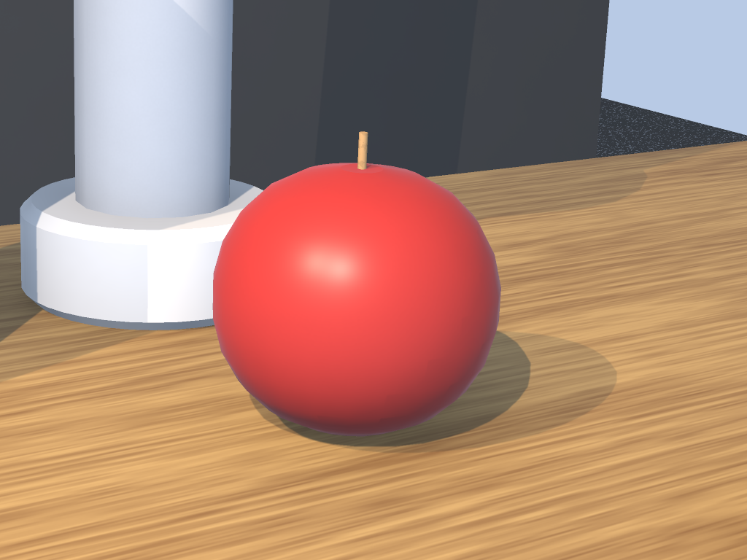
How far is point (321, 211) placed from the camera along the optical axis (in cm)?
42.8

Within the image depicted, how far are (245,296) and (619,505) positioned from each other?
114 millimetres

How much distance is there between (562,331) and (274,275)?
164 millimetres

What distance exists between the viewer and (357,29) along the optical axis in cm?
93.3

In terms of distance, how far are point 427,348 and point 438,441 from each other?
44 mm

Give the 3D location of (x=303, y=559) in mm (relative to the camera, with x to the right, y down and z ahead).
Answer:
(-17, 67, 384)

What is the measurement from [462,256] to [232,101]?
485 millimetres

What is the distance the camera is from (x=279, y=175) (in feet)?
3.048

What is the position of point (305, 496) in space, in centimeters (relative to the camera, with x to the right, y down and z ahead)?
(-1.8, 5.6, 41.9)

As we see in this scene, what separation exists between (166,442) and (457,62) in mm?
570

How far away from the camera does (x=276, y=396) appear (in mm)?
437

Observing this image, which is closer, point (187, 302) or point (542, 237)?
point (187, 302)

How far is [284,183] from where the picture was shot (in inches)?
17.60

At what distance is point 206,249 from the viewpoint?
535mm

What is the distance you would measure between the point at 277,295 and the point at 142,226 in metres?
0.124

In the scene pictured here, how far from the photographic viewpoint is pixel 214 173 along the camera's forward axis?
1.817 feet

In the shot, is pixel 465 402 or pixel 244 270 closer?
pixel 244 270

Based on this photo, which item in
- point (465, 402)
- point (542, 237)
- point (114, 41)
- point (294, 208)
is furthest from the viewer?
point (542, 237)

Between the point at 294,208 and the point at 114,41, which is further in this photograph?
the point at 114,41

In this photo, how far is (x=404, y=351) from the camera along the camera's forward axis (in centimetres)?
42.3

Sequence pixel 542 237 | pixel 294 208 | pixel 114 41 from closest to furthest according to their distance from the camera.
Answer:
pixel 294 208 < pixel 114 41 < pixel 542 237

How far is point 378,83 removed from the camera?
951mm

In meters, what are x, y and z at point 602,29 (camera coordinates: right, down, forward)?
(0.148, -0.162, 1.040)
